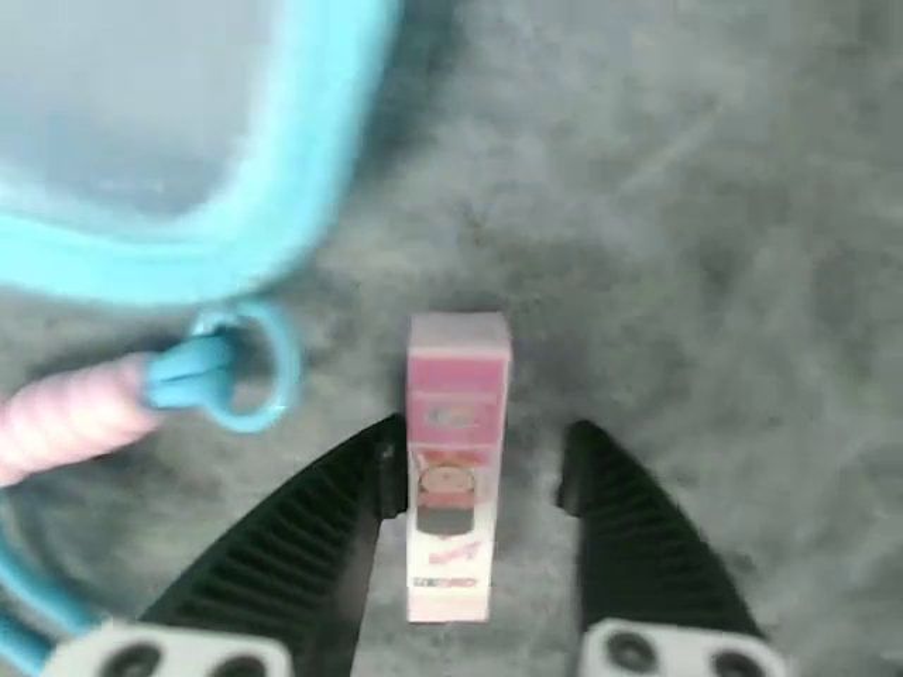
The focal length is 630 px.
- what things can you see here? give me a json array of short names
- ["small pink and white box-shaped item", "light blue rimmed object", "light blue ring", "pink coiled piece", "light blue cord", "black ridged gripper fingers", "gray surface"]
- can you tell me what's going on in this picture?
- a gripper with black ridged fingers is positioned around a small pink and white box-shaped item on a gray surface, with a light blue rimmed object and a pink and blue cord off to the left.
- What's the distance to the small pink eraser near column 455, row 452 from the camera position? Tell me briefly.
- 0.11 m from the camera.
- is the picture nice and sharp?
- no, it's fairly blurry and the fine print is hard to read.
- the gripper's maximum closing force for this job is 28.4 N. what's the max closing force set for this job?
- the maximum closing force is 28.4 N.
